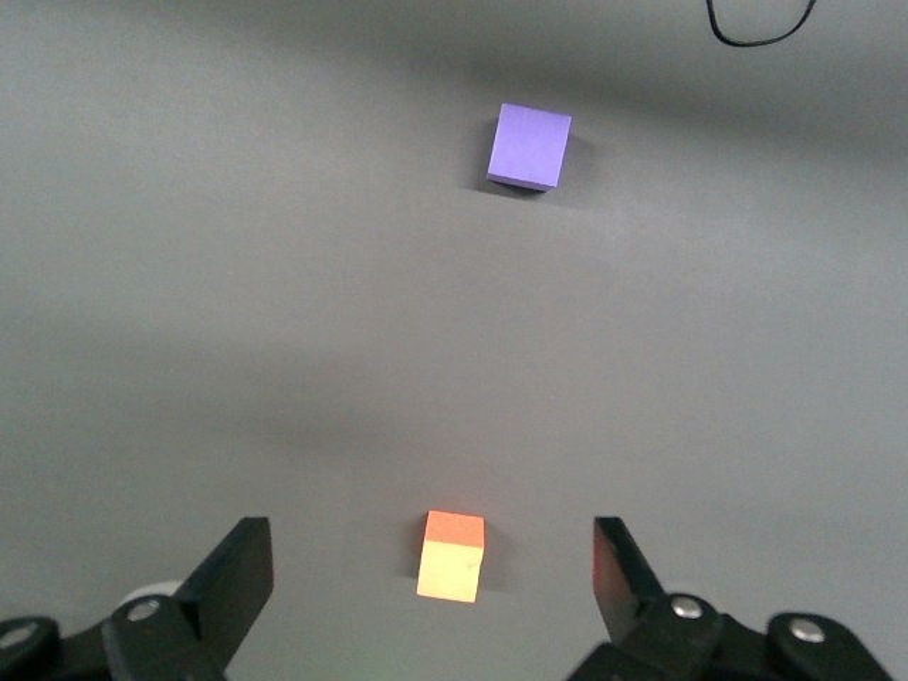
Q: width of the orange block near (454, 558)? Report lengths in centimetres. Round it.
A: About 6 cm.
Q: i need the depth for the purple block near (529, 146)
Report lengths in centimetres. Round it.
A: About 48 cm.
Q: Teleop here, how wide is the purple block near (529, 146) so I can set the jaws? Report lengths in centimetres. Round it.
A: About 6 cm.
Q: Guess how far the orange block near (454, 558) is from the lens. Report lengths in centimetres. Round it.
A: About 55 cm.
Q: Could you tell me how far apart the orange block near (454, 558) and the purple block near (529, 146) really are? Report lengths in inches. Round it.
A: About 16 in.
